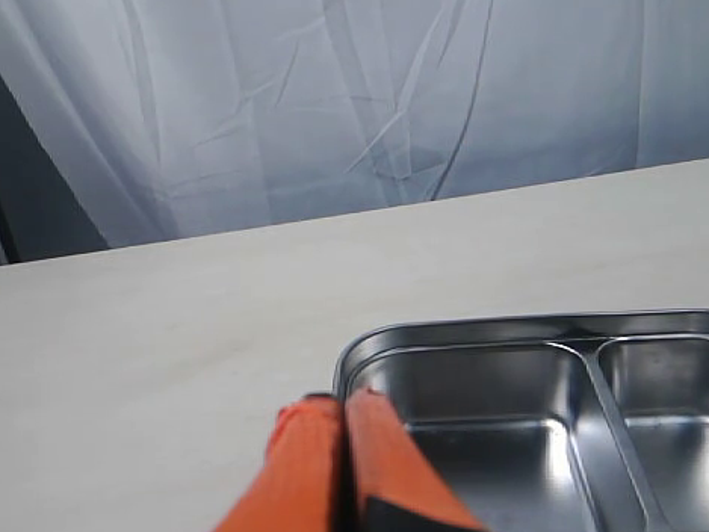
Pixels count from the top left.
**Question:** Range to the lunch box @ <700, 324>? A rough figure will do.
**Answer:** 40 centimeters

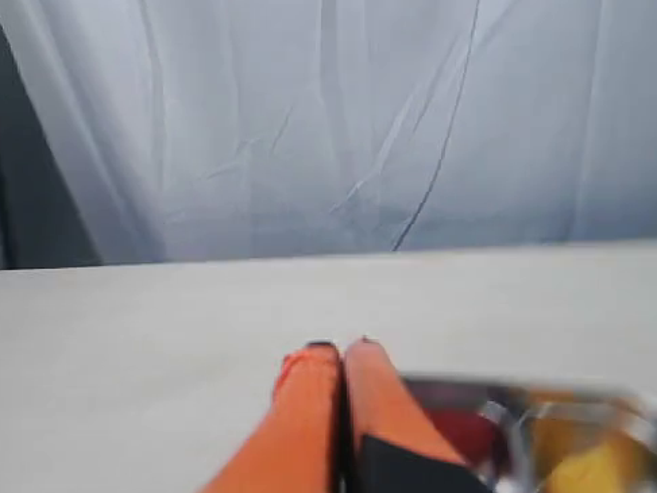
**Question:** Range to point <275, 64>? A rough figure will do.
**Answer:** 73 centimeters

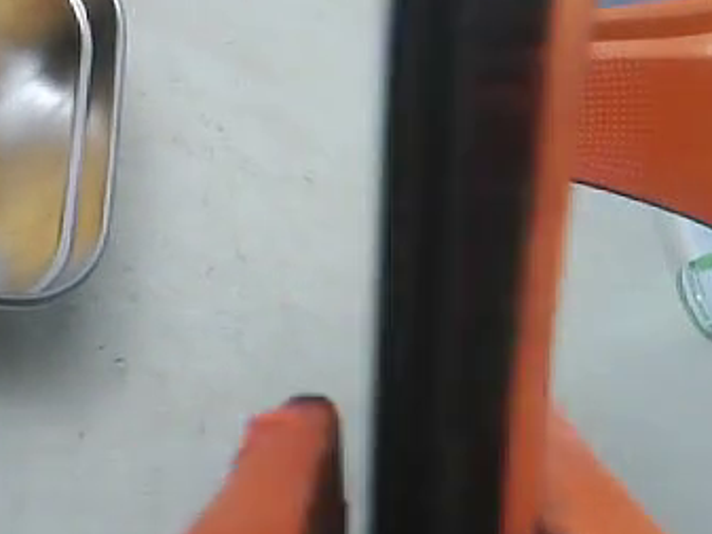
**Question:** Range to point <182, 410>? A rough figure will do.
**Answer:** 39 centimeters

